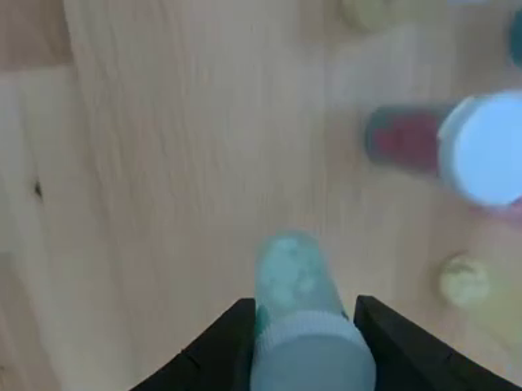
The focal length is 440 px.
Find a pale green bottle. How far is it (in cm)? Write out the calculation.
Location: (305, 346)
Opposite edges: (255, 331), (361, 336)
Span in the image = sqrt((361 - 255)^2 + (336 - 331)^2) = 106 px
Real span ≈ 2.2 cm
Depth = focal length * real span / span in the image = 440 * 2.2 / 106 = 9.1 cm
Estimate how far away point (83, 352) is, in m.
0.218
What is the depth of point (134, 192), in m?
0.156
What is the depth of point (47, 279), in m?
0.203
